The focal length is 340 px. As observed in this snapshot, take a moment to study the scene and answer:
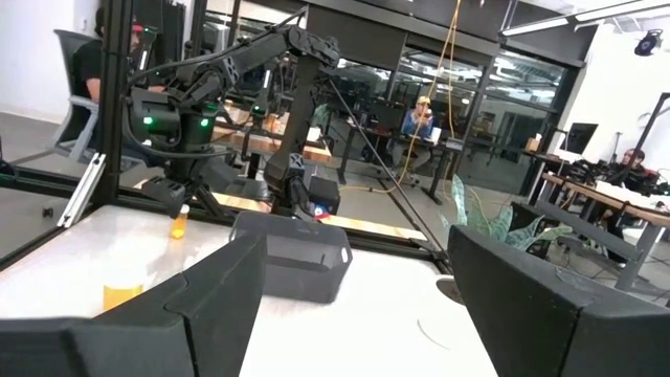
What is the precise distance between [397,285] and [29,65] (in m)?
4.182

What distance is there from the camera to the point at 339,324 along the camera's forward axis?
0.498 m

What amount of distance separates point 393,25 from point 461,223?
11.745ft

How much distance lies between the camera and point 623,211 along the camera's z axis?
237.8cm

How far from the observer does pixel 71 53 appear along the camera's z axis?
7.663 feet

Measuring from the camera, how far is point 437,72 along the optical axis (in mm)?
3783

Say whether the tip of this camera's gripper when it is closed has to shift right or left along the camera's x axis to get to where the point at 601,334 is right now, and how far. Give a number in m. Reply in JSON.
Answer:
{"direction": "right", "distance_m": 0.032}

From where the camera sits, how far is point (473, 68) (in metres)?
3.861

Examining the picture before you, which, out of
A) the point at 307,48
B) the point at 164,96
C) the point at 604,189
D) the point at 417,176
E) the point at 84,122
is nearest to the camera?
the point at 164,96

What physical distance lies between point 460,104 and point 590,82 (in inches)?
56.59

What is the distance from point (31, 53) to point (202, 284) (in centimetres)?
439.5

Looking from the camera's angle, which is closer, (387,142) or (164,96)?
(164,96)

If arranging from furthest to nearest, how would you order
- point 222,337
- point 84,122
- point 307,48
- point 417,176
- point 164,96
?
point 417,176, point 84,122, point 307,48, point 164,96, point 222,337

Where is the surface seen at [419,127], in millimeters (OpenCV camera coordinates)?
(907, -644, 3696)

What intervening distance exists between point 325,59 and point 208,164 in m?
0.296

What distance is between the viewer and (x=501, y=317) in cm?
8.1

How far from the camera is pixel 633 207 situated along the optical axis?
230.5 cm

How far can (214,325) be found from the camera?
6.9cm

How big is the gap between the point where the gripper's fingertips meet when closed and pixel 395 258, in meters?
0.658

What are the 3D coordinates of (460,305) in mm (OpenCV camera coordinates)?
(178, 169, 485)

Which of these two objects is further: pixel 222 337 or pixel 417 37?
pixel 417 37

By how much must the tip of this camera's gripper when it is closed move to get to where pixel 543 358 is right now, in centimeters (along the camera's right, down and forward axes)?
(3.1, 1.6, -4.2)

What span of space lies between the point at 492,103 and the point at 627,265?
2263mm

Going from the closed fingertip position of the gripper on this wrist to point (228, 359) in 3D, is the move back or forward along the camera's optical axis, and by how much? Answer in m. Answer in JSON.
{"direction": "back", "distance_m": 0.033}

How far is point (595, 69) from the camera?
12.388ft

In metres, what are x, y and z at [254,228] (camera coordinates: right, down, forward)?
(-0.147, 0.077, 0.624)

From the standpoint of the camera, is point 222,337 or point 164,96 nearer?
point 222,337
